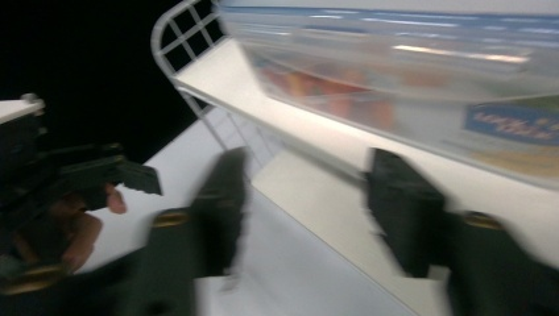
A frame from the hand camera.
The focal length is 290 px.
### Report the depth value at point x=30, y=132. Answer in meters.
about 0.212 m

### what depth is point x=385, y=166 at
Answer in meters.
about 0.086 m

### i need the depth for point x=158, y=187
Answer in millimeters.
about 237 mm

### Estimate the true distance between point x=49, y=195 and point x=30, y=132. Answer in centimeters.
about 4.9 cm

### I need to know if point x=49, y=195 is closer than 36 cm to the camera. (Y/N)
Y

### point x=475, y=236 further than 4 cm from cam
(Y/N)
Y

